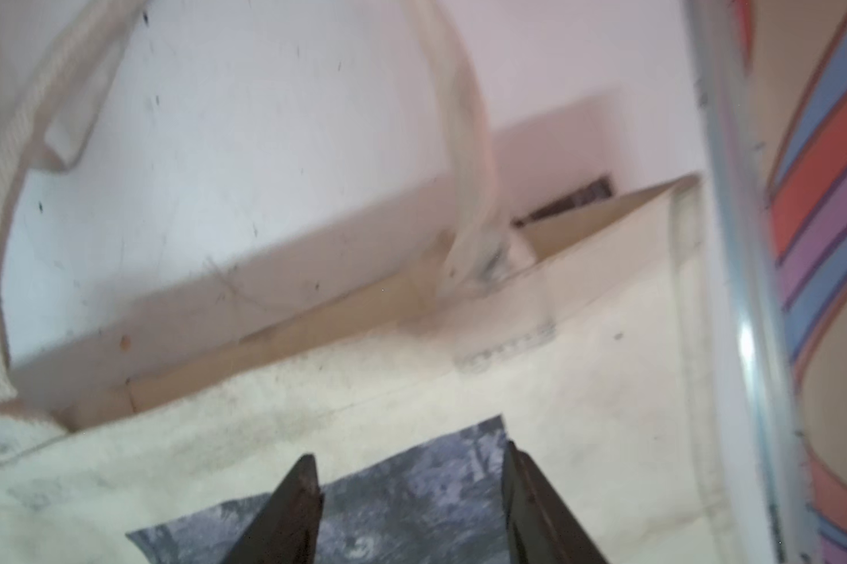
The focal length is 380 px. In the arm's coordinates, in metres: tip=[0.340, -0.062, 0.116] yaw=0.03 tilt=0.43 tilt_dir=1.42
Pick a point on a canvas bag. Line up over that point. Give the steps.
Canvas bag: at (564, 345)
Where the gripper would land: (408, 382)
Gap right in the image ≈ 0.061 m
Gap up in the image ≈ 0.015 m
Image right, in the arm's axes = (cos(yaw), sin(yaw)) = (cos(0.03), sin(0.03)) = (1.000, 0.030)
Image up, in the arm's axes = (-sin(yaw), cos(yaw)) = (-0.030, 1.000)
Move = gap right × image right + gap up × image up = 0.061 × (1.000, 0.030) + 0.015 × (-0.030, 1.000) = (0.061, 0.017) m
New position = tip + move = (0.340, -0.062) + (0.061, 0.017) = (0.401, -0.045) m
Length of the move = √(0.061² + 0.017²) = 0.063 m
Lined up before the move (within 0.02 m)? 0.063 ≥ 0.02, so no
